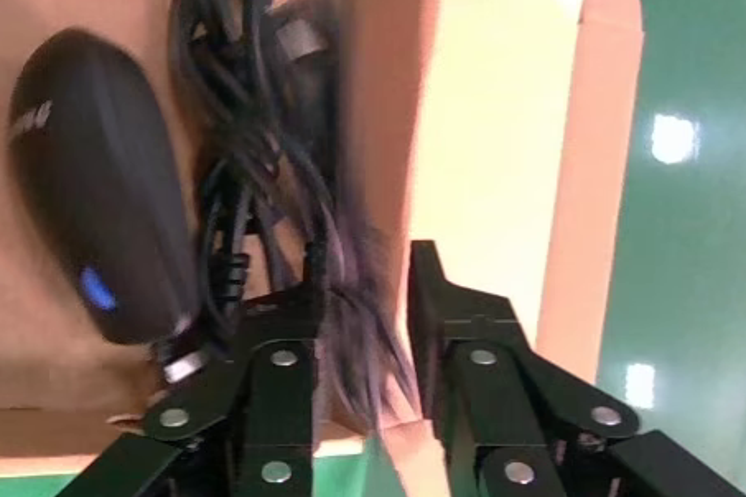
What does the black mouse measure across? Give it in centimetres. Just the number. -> 4.7
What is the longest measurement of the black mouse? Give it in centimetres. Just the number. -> 10.1
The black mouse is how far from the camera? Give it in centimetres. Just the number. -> 21.8
